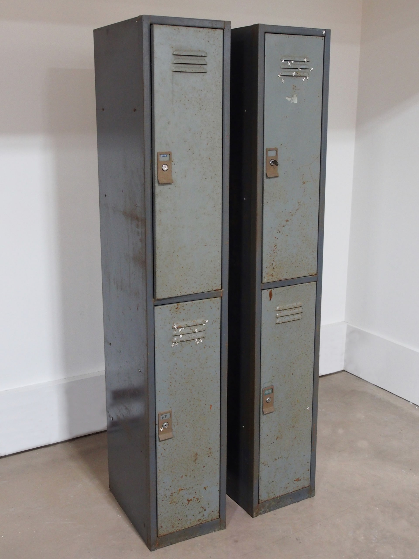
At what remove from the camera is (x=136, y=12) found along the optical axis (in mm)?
3236

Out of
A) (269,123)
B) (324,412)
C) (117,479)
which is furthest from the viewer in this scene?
(324,412)

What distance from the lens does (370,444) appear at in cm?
348

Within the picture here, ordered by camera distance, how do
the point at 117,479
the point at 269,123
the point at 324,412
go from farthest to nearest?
the point at 324,412 → the point at 117,479 → the point at 269,123

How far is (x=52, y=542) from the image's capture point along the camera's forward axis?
8.62 feet

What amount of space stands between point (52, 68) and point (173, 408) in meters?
1.87

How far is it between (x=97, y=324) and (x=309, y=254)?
1436 mm

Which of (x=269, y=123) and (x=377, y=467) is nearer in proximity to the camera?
(x=269, y=123)

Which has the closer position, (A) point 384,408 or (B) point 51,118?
(B) point 51,118

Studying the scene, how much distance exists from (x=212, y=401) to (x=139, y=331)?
0.46m

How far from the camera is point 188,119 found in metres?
2.25

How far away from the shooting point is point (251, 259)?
8.39ft

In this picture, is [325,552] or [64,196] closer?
[325,552]

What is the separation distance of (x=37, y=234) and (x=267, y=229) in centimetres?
137

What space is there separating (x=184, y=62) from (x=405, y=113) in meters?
2.15

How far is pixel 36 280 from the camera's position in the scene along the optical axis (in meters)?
3.25

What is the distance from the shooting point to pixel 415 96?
3727mm

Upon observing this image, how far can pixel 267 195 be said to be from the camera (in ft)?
8.21

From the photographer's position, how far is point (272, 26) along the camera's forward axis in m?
2.33

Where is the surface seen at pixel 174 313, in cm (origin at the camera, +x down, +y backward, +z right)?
(14, -240, -14)

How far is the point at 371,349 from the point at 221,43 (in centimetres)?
270

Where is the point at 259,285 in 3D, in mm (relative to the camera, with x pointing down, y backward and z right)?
(28, -2566, 217)

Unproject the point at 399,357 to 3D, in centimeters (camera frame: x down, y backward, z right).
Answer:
(53, -403, 130)
